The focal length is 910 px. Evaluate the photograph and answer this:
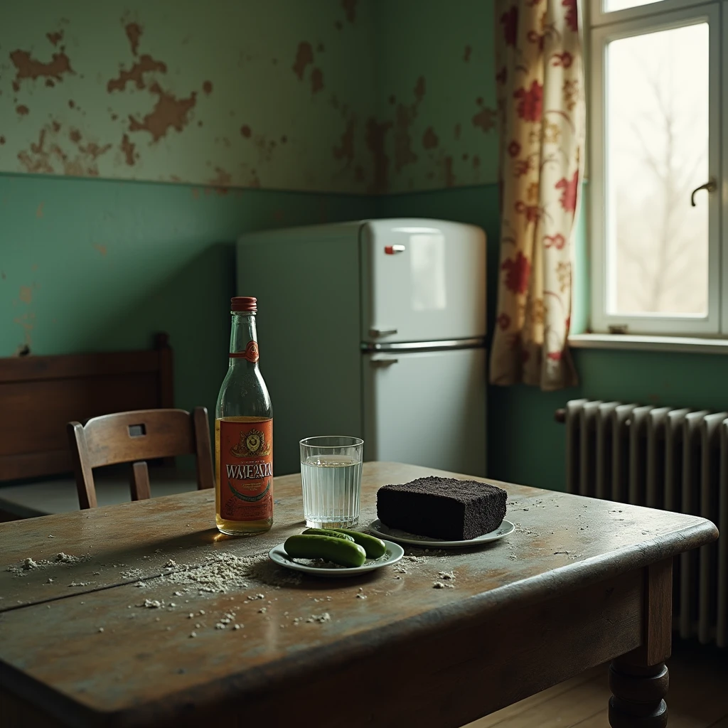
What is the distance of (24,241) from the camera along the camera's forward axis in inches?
118

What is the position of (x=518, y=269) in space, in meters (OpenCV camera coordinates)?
(0.55, -0.34, 3.25)

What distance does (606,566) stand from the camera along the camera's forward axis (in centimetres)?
122

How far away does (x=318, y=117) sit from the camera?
3.79 meters

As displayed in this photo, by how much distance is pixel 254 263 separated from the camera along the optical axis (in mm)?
3426

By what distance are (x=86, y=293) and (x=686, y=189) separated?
2095 millimetres

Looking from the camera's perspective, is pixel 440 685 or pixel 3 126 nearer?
pixel 440 685

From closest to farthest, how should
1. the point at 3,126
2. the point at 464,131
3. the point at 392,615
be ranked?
1. the point at 392,615
2. the point at 3,126
3. the point at 464,131

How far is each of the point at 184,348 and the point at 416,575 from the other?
242cm

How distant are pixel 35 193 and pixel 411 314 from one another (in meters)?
1.33

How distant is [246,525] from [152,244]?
7.12 ft

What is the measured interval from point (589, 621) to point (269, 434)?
1.74 ft

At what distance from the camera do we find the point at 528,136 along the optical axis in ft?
10.6

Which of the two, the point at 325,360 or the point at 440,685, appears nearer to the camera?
the point at 440,685

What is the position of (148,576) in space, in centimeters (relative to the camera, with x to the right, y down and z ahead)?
(-28, 28, 118)

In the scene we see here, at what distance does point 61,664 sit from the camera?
899 mm

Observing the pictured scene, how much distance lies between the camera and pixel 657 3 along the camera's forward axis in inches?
121

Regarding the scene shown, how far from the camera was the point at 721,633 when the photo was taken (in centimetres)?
269

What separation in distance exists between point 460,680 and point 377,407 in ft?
6.42

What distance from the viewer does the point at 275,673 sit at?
0.89 m

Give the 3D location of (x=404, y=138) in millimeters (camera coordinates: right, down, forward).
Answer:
(173, -972, 3904)

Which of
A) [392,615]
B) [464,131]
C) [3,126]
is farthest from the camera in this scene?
[464,131]

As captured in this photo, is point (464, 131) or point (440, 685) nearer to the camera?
point (440, 685)
